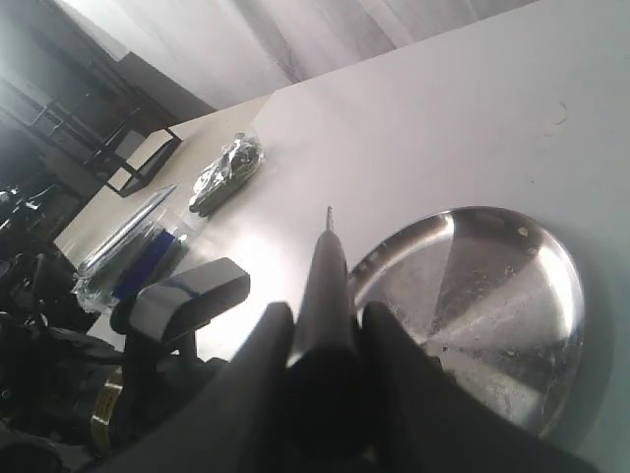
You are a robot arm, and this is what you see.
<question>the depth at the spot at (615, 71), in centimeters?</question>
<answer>47.7 centimeters.</answer>
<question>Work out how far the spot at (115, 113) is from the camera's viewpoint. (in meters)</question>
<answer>2.883 meters.</answer>
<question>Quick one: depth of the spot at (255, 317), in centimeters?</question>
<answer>64.3 centimeters.</answer>
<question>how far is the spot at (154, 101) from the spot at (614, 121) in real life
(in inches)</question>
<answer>107.9 inches.</answer>
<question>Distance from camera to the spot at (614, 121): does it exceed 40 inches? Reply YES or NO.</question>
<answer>NO.</answer>
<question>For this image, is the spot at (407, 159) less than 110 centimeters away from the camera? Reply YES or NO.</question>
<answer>YES.</answer>
